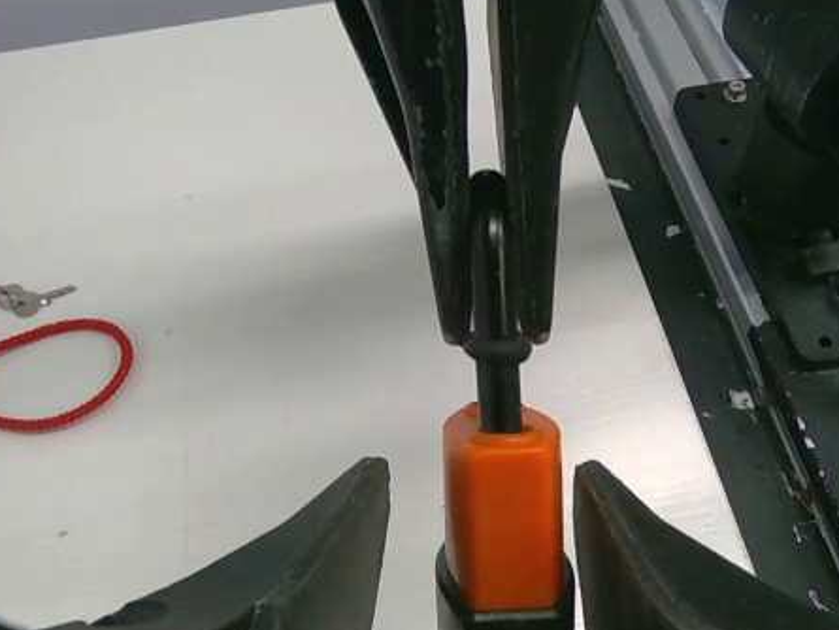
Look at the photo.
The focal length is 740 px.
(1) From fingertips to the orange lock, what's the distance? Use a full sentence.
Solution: The Euclidean distance from the gripper fingertips to the orange lock is 39 mm.
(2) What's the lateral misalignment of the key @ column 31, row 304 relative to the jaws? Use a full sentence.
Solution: The side-to-side move that centers the gripper on the key @ column 31, row 304 is 243 mm to the left.
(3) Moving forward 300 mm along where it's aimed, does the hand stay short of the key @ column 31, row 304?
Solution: nope
